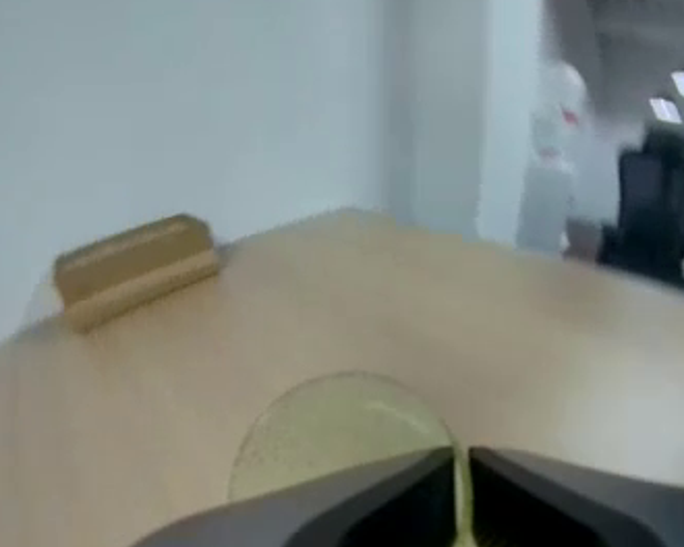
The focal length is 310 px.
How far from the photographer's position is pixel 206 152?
54.4 cm

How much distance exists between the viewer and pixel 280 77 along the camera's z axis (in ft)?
1.935

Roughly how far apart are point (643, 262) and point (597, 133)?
3.246 m

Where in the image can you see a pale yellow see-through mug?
(332, 427)

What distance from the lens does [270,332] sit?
34.0 cm

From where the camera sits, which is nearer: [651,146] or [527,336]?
[527,336]

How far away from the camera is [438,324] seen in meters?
0.333

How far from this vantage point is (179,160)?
20.33 inches

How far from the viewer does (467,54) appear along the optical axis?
71.7 centimetres

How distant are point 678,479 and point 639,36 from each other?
504.5cm

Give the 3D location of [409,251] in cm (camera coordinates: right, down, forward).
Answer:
(11.0, -3.7, 51.3)

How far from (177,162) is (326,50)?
395 millimetres

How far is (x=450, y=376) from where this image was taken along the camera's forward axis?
0.260m

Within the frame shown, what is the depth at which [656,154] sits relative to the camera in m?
0.955

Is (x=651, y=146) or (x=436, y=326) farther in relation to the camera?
(x=651, y=146)

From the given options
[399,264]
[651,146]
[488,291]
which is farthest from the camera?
[651,146]

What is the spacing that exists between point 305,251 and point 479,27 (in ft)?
2.457

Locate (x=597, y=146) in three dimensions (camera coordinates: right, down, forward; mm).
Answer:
(3104, -1739, 2943)
